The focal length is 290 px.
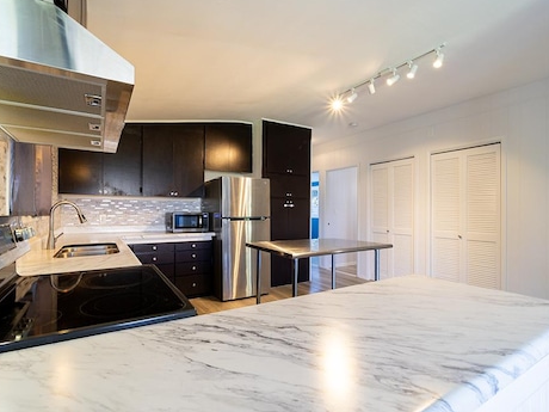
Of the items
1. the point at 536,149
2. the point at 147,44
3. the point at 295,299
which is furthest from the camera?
the point at 536,149

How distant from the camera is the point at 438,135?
407 centimetres

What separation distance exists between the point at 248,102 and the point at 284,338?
3.17 meters

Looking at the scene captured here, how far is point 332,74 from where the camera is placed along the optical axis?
279cm

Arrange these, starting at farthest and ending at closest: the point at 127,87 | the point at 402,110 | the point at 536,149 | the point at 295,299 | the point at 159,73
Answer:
the point at 402,110, the point at 536,149, the point at 159,73, the point at 295,299, the point at 127,87

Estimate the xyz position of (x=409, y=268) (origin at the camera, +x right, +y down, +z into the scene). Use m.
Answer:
(1.93, 0.90, 4.40)

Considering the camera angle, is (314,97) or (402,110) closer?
(314,97)

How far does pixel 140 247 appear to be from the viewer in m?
3.18

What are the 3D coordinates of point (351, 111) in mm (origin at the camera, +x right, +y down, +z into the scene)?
(999, -1261, 4004)

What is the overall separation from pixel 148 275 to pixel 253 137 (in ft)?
10.8

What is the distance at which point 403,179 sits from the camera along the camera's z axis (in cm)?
446

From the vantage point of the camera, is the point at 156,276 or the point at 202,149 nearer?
the point at 156,276

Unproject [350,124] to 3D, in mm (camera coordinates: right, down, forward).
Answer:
(1138, -1257, 4633)

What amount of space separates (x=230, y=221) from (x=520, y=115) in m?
3.37

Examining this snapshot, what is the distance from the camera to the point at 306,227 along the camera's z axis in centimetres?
450

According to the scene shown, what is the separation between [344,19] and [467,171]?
2744mm

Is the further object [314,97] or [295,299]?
[314,97]

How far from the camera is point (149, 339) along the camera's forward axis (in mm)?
575

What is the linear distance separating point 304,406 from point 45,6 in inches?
33.1

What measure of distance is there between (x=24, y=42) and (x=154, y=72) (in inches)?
87.3

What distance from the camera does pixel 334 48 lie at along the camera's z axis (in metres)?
2.34

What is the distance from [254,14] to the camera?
1.87 metres

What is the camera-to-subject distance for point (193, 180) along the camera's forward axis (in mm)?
3918
